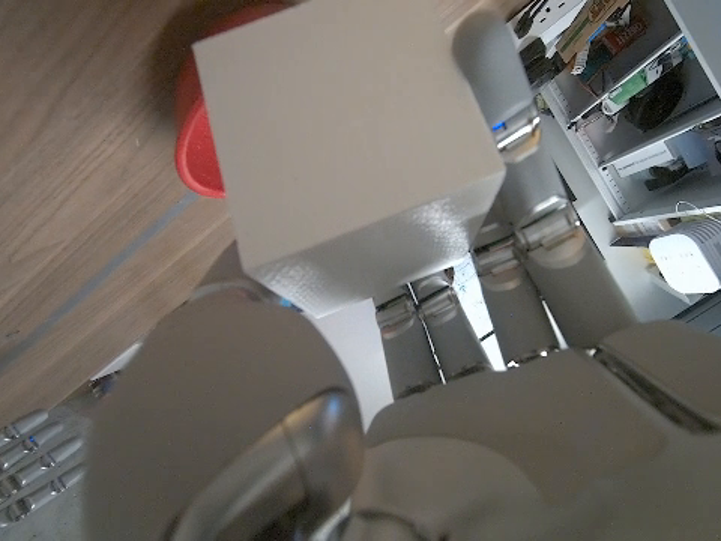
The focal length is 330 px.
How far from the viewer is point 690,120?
1.340 metres

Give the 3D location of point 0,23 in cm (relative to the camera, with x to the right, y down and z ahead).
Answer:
(-16.0, -10.1, 16.9)

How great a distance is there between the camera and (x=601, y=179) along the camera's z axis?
1.947 m

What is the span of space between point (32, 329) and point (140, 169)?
0.892 feet

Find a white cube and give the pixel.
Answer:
(340, 136)

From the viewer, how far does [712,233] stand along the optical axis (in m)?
1.355

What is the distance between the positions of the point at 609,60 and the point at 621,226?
35.24 inches

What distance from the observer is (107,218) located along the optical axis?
33.0 centimetres

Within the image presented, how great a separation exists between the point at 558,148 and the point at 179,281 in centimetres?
222.4

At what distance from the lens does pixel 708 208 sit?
1325mm

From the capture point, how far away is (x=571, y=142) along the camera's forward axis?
1.970 m

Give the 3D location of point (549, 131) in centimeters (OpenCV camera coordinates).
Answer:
(118.7, -79.7, 203.5)

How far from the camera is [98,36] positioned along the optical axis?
7.70 inches

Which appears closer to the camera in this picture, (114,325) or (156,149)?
(156,149)

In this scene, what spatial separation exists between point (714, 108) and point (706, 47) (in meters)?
0.309

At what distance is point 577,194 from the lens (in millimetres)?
2055

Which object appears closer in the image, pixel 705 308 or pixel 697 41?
pixel 697 41

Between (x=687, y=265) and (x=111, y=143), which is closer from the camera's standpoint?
(x=111, y=143)
